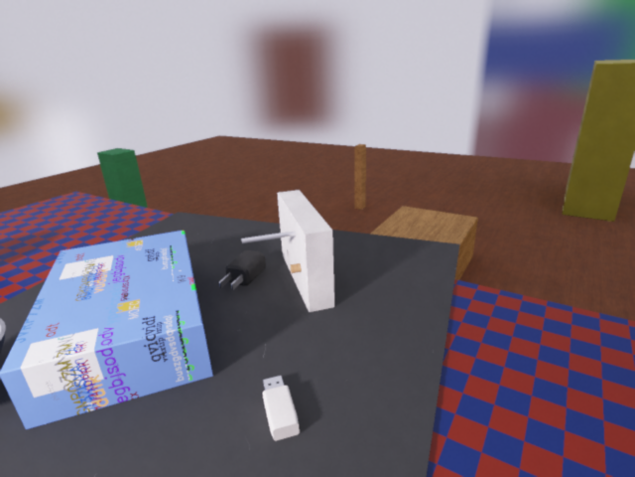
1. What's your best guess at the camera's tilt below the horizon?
24°
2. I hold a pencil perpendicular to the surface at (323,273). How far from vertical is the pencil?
90°
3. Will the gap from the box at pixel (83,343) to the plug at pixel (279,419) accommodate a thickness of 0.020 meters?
yes
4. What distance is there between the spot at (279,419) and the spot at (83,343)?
0.128 meters
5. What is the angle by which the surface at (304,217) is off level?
0°
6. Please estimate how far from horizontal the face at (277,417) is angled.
1°
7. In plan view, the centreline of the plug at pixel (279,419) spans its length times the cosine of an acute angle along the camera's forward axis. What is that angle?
15°
